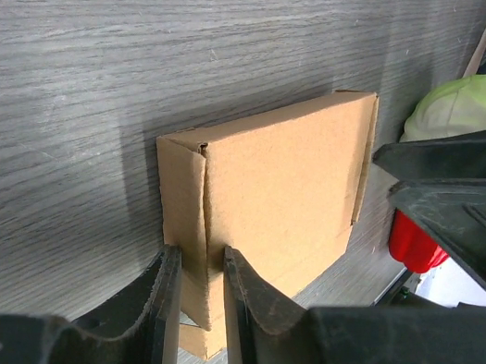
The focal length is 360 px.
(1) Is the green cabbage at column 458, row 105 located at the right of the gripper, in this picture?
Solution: yes
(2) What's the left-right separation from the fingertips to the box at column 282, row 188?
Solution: right: 1.4 inches
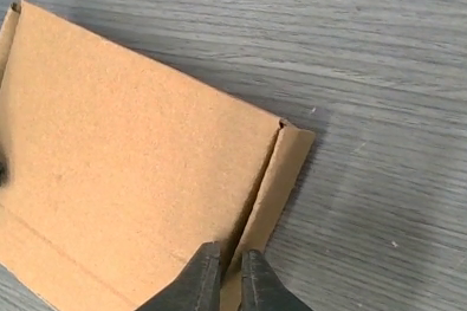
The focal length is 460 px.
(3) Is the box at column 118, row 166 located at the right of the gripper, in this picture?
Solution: no
